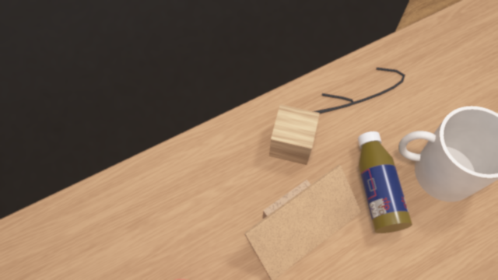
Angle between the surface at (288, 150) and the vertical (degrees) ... 0 deg
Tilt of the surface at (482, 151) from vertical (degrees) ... 3 deg
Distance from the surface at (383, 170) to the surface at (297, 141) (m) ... 0.116 m
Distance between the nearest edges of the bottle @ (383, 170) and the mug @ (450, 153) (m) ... 0.012 m
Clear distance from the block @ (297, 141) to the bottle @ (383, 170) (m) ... 0.060 m
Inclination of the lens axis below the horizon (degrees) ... 64 deg
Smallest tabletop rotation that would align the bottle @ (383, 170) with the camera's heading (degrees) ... 8 deg
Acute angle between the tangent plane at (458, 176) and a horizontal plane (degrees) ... 88 deg
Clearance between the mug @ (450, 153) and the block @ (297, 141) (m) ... 0.110 m
